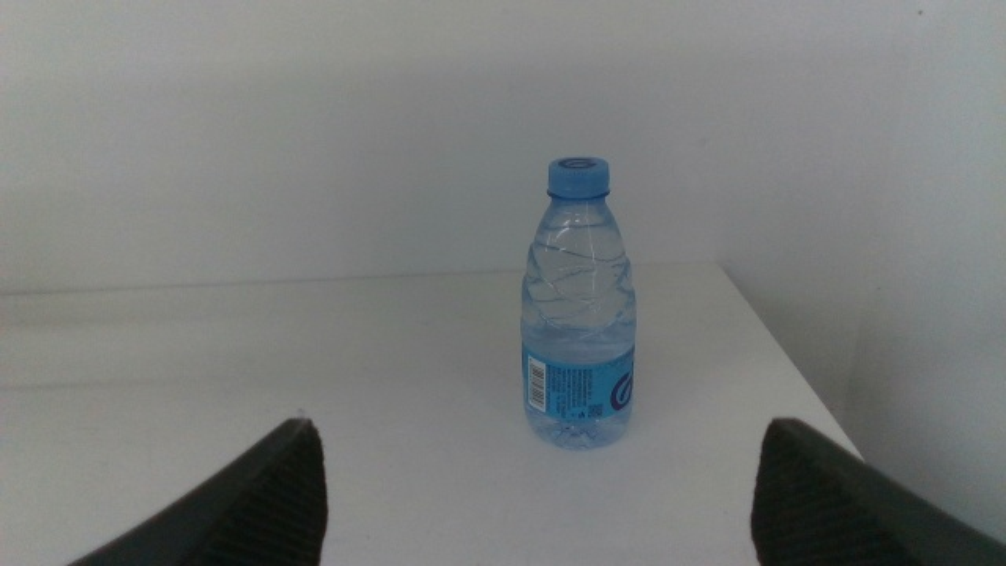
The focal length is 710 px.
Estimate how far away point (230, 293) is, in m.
0.633
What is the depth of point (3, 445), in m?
0.434
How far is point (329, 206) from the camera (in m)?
0.625
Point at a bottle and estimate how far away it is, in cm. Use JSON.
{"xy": [577, 293], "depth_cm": 38.7}
